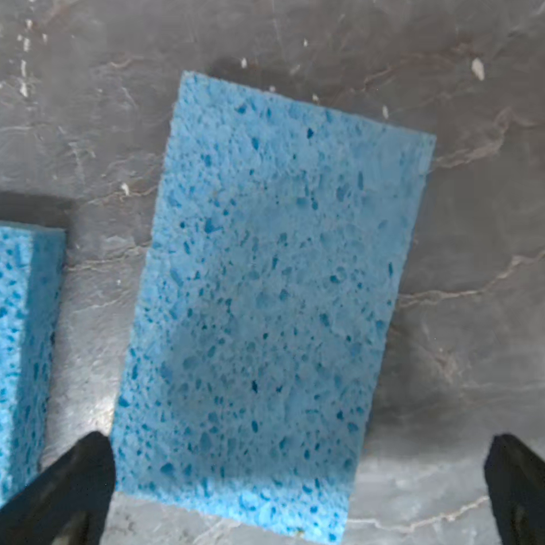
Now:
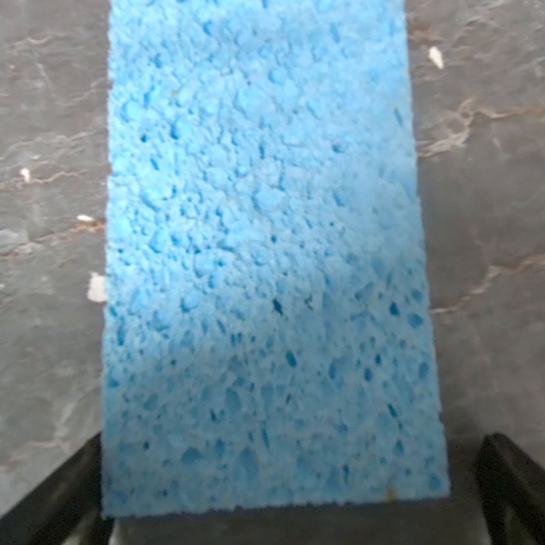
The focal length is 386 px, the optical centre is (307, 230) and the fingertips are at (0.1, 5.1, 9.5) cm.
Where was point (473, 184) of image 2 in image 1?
[504, 187]
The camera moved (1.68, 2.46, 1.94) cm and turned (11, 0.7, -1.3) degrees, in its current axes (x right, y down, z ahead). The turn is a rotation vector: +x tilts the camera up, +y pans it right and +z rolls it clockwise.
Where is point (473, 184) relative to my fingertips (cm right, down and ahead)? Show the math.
In image 1: (504, 187)
Lens distortion: small
Without the rotation = (504, 187) rotated by (-11, -0.7, 1.3) degrees = (498, 266)
Parallax in y = 266 - 184 = 82 px
Pixels from centre = 266 - 230 = 36 px
Depth = (focal length · move down - pixels from centre · move ahead) / parallax = (386 · 2.46 - 36 · 1.94) / 82 = (949.56 - 69.84) / 82 = 879.72 / 82 = 10.7 cm
Right of the camera = (x - centre x) · depth / focal length = (473 - 307) · 10.7 / 386 = 4.6 cm
Down from the camera = (y - centre y) · depth / focal length = (184 - 230) · 10.7 / 386 = -1.3 cm
From the fingertips = (right, down, depth) - fingertips = (4.6, -1.3, 10.7) - (0.1, 5.1, 9.5) = (4.5, -6.4, 1.2) cm
If I closed now, would that point be between the fingertips? no
